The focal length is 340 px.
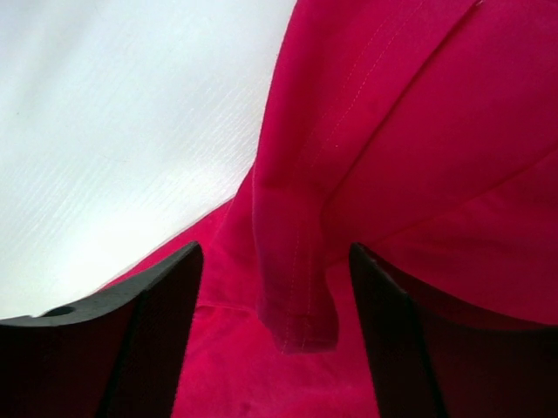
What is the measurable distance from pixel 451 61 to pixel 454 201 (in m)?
0.05

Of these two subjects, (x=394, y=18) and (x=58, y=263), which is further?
(x=58, y=263)

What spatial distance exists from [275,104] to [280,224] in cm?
5.0

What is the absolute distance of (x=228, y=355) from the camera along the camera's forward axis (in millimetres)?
195

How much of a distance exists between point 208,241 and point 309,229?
68 millimetres

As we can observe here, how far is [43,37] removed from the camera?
0.23 metres

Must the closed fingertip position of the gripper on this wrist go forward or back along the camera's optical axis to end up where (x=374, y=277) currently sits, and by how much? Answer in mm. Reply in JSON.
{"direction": "back", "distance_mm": 40}

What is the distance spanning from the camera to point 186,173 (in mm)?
196

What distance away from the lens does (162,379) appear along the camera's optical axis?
98mm

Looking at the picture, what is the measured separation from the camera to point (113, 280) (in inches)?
9.21

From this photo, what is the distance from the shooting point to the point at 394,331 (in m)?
0.09

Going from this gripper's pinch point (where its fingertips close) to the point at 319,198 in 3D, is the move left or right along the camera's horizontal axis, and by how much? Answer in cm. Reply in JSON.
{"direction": "right", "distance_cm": 2.0}

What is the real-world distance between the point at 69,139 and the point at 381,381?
0.783ft

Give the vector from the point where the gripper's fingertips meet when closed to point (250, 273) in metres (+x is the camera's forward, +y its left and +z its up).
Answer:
(0.029, 0.013, -0.016)

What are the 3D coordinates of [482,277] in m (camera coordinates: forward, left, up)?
(0.137, -0.082, -0.028)

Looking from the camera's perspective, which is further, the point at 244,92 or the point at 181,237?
the point at 181,237

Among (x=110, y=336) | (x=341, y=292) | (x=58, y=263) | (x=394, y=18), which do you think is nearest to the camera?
(x=110, y=336)

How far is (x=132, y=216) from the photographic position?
218 mm

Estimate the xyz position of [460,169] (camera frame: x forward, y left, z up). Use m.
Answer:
(0.132, -0.070, 0.015)

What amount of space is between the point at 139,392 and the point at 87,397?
2.0 cm

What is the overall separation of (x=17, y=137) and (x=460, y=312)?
30.6 cm

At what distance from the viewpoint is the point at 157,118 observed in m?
0.20

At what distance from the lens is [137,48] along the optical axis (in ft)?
0.64

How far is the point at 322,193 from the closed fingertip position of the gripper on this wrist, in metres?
0.03

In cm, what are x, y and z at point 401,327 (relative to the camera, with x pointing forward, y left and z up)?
(8.5, -3.0, -3.0)

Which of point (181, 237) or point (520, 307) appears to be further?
point (181, 237)

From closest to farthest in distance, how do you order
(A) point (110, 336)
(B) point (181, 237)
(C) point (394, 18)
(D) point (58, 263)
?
(A) point (110, 336) < (C) point (394, 18) < (B) point (181, 237) < (D) point (58, 263)
